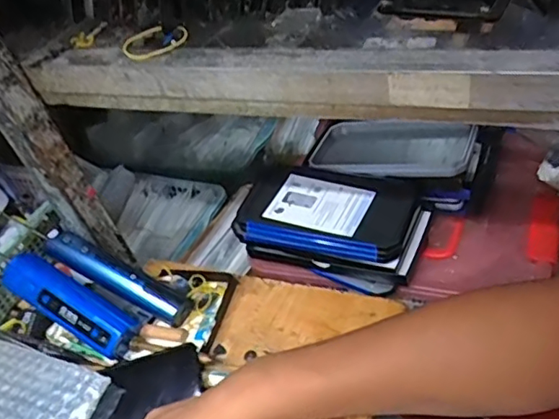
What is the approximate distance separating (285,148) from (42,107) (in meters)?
0.373

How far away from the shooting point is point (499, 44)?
32.5 centimetres

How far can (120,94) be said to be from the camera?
1.474 feet

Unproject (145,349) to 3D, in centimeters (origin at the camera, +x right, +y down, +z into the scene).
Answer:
(-11.8, 12.4, 51.1)

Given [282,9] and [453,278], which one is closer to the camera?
[282,9]

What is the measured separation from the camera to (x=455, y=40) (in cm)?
35.0

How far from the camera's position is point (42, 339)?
0.543 metres

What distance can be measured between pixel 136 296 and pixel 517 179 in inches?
16.20

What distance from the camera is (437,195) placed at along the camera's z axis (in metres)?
0.569

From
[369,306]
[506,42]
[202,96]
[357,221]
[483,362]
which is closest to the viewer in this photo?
[506,42]

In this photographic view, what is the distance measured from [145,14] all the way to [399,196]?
286mm

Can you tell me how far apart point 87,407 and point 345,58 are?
32.3 cm

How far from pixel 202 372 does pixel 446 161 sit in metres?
0.309

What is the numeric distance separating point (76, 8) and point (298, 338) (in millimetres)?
337

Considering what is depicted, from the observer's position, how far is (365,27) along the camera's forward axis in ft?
1.239

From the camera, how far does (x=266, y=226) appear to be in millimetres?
562

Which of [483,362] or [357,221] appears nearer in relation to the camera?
[483,362]

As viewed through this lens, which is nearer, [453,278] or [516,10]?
[516,10]

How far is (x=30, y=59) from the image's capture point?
0.473 m

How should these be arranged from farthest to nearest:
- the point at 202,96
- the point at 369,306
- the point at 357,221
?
1. the point at 357,221
2. the point at 369,306
3. the point at 202,96

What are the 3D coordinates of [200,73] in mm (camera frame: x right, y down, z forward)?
(-54, -95, 401)

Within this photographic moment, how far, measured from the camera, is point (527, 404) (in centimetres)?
36.2

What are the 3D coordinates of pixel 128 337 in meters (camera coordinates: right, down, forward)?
(-0.134, 0.115, 0.519)
